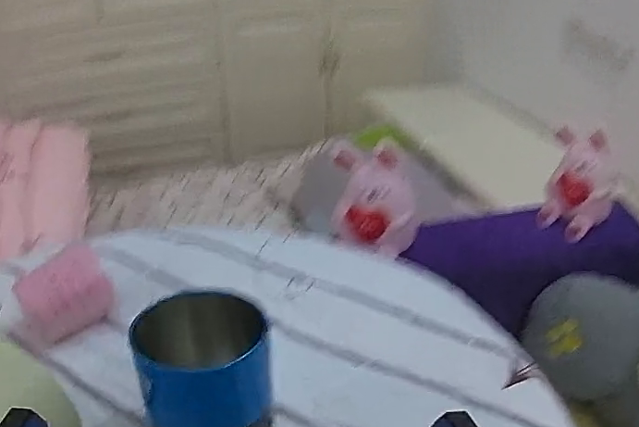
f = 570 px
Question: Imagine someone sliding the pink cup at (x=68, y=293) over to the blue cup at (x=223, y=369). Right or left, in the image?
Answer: Right

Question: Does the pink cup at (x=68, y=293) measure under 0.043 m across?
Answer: No

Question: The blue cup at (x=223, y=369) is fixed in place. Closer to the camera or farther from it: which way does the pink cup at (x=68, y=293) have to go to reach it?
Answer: Closer

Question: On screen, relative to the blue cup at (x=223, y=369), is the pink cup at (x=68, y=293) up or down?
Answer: Up

